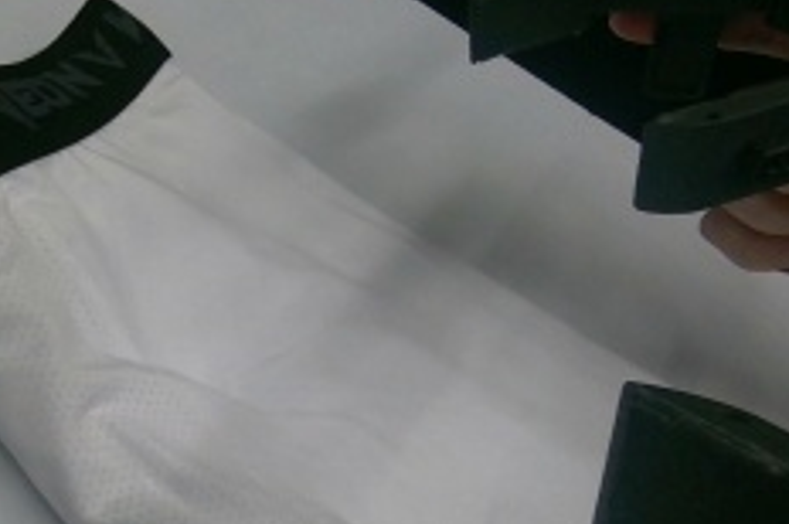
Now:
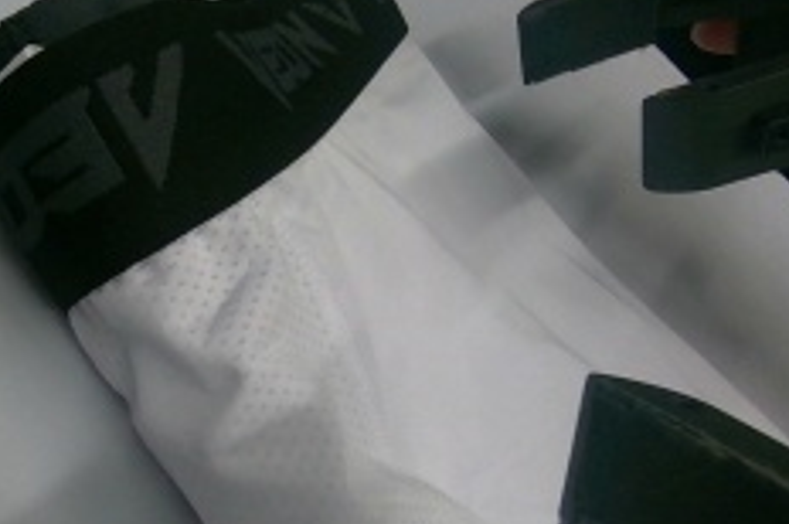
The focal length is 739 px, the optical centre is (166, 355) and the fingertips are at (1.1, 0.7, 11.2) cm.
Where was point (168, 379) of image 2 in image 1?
out of view
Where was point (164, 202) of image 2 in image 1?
out of view
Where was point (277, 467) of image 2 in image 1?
[12, 356]
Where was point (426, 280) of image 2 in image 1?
[186, 236]
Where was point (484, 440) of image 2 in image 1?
[242, 344]
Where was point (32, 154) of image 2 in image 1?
out of view
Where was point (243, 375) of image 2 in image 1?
out of view
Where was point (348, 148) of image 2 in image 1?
[105, 149]
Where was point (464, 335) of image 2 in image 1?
[222, 270]
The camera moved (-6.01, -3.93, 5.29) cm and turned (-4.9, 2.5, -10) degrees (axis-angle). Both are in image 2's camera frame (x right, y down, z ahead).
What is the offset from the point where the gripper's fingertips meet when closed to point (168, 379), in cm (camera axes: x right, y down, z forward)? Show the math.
Same point in image 1: out of view, so can't triangulate
Depth by eye ≈ 12.4 cm
Right of the camera = (x - centre x) * depth / focal length = (168 - 166) * 12.4 / 739 = 0.0 cm
Down from the camera = (y - centre y) * depth / focal length = (379 - 355) * 12.4 / 739 = 0.4 cm
From the fingertips = (right, down, depth) - fingertips = (0.0, 0.4, 12.4) - (1.1, 0.7, 11.2) = (-1.1, -0.3, 1.2) cm
Between the fingers? maybe
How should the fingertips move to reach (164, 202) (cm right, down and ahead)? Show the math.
Same point in image 1: out of view, so can't triangulate
Depth by eye ≈ 11.8 cm
Right of the camera = (x - centre x) * depth / focal length = (164 - 166) * 11.8 / 739 = 0.0 cm
Down from the camera = (y - centre y) * depth / focal length = (202 - 355) * 11.8 / 739 = -2.4 cm
From the fingertips = (right, down, depth) - fingertips = (0.0, -2.4, 11.8) - (1.1, 0.7, 11.2) = (-1.1, -3.1, 0.6) cm
Between the fingers? no
